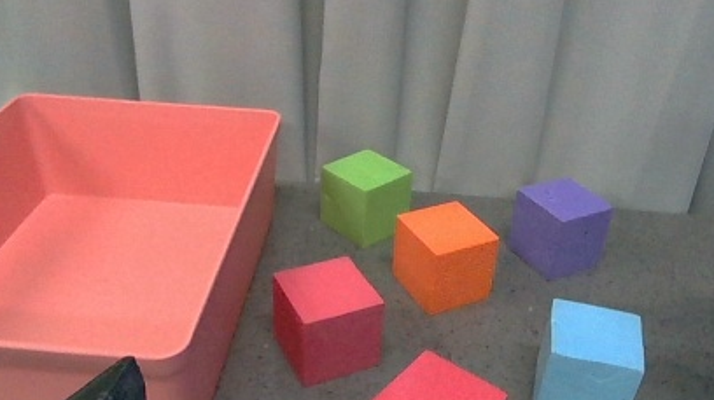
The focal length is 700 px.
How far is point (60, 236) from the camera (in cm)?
62.0
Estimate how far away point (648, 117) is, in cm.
65.9
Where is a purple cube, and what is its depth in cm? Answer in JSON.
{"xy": [560, 220], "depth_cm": 58.1}
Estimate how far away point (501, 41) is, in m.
0.625
